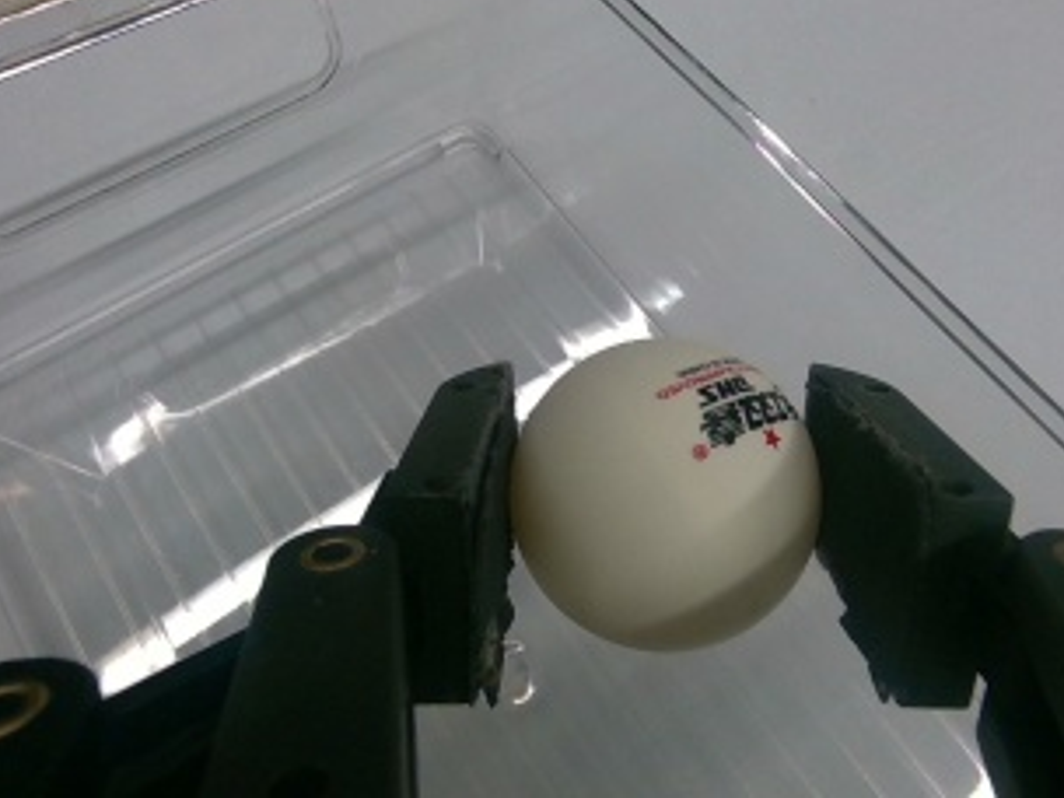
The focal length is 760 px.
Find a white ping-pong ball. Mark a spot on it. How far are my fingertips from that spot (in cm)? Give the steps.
Where the fingertips would meet: at (660, 429), depth ≈ 11.4 cm
White ping-pong ball: at (663, 460), depth ≈ 7.1 cm
Forward = object depth - fingertip depth = 7.1 - 11.4 = -4.3 cm
Right of the fingertips ≈ -0.3 cm
Down from the fingertips ≈ 0.0 cm
Distance = √(forward² + right² + down²) = √((-4.3)² + (-0.3)² + 0.0²) = 4.3 cm
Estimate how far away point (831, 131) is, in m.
0.23
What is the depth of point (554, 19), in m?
0.24
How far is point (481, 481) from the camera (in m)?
0.08
